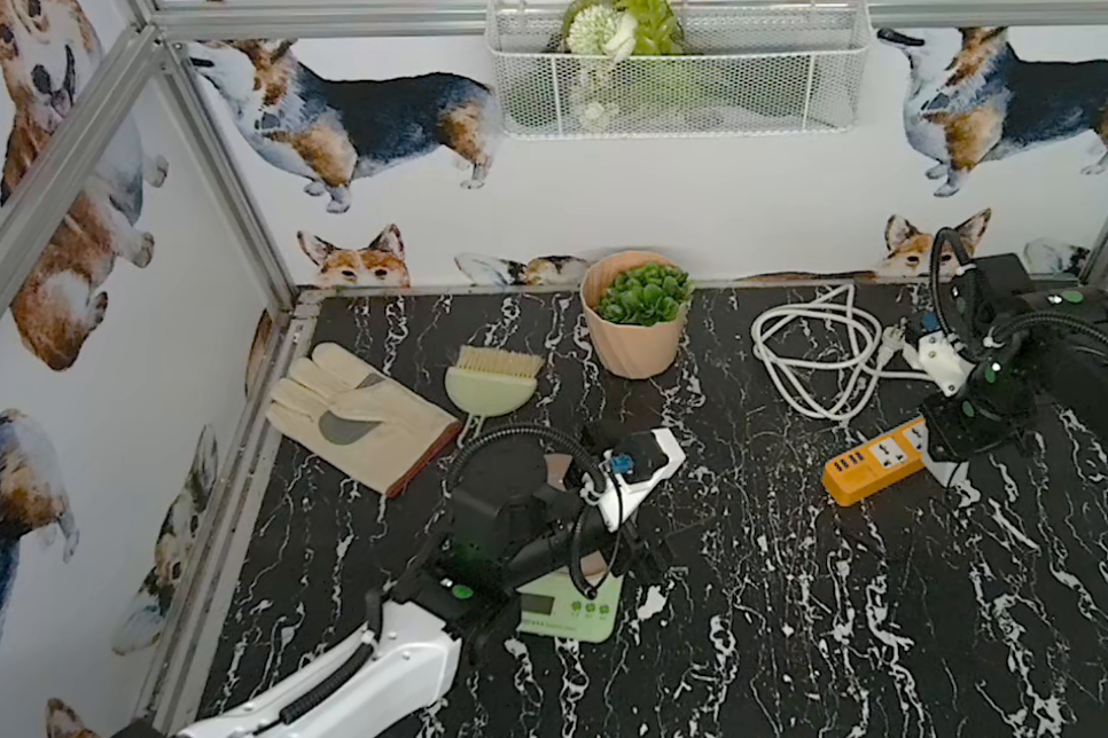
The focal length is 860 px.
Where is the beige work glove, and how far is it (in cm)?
(379, 432), 107.9 cm
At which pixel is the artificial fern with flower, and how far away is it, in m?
(627, 14), 0.834 m
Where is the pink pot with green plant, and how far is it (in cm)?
(634, 300), 104.4 cm
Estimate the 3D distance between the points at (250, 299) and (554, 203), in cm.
46.0
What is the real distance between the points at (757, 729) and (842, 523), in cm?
25.5
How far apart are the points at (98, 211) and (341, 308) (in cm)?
39.8
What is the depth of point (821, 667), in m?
0.889
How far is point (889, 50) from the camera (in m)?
1.006
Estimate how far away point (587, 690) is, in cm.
87.5
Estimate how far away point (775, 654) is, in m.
0.891
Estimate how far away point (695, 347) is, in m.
1.179
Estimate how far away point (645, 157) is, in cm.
111.7
